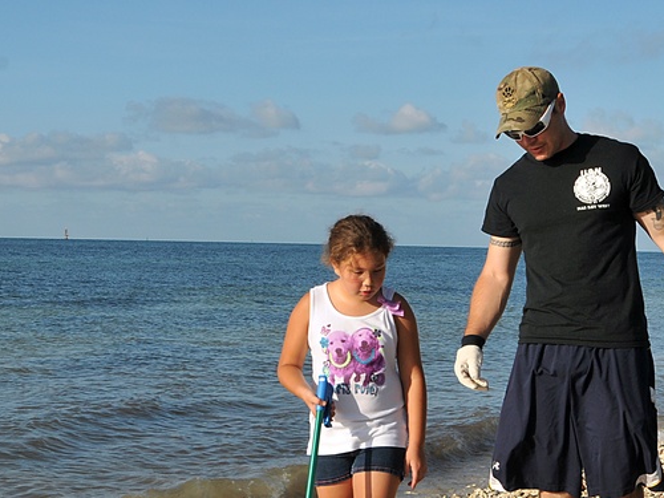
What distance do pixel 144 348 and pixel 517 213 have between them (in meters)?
12.2

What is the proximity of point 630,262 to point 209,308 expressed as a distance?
820 inches

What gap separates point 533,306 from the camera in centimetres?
371

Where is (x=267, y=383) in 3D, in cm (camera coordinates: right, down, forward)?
(-69, 143, 1158)

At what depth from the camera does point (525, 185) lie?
3712mm

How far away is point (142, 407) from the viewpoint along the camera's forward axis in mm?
10165

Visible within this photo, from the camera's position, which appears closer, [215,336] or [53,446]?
[53,446]

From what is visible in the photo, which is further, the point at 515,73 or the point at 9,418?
the point at 9,418

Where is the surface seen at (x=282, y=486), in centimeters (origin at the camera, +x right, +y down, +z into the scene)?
(-34, 162, 736)

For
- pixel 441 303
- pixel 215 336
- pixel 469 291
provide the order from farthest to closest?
pixel 469 291 > pixel 441 303 > pixel 215 336

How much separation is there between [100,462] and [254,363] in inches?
215

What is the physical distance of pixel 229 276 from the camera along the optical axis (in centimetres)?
4264

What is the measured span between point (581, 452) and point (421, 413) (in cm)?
56

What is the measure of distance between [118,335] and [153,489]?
10.3 m

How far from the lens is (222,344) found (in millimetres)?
15881

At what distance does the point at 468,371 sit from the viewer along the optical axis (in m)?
3.72

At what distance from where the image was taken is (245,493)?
23.7ft

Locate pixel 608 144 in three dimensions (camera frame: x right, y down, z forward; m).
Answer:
(0.93, -0.35, 3.60)

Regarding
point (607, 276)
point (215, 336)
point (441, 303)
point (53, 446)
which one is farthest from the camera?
point (441, 303)

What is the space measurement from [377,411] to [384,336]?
258 millimetres

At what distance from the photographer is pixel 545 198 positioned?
12.0 ft

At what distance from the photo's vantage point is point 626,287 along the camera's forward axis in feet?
11.6

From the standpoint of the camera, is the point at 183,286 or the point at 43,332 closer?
the point at 43,332
